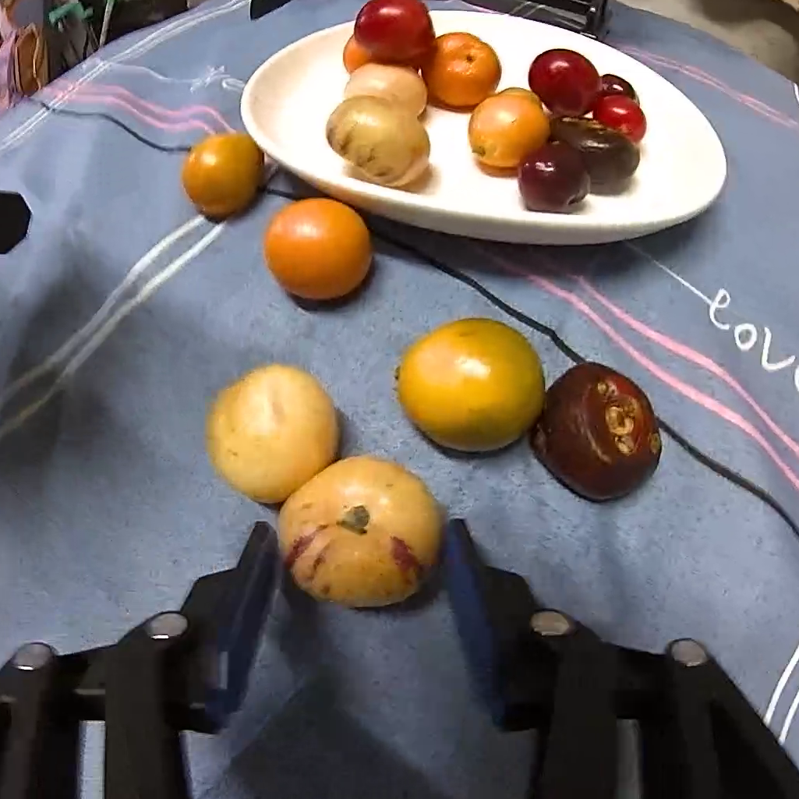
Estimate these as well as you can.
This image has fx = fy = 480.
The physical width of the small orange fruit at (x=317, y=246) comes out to 1.5 in.
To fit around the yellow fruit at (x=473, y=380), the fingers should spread 1.5 in.
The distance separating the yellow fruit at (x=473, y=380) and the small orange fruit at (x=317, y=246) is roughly 2.8 in.
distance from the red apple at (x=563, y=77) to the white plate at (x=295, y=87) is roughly 5.9 in
